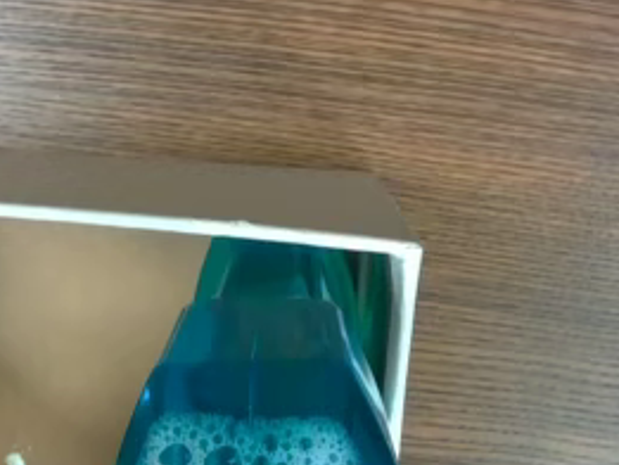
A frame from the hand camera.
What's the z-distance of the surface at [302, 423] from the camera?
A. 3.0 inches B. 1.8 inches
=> A.
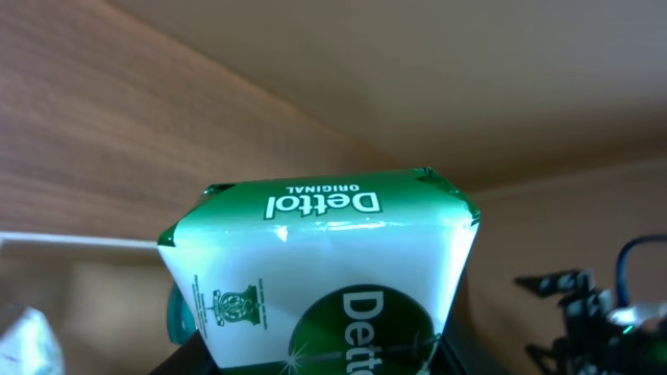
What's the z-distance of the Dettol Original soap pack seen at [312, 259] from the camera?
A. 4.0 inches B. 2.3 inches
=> B.
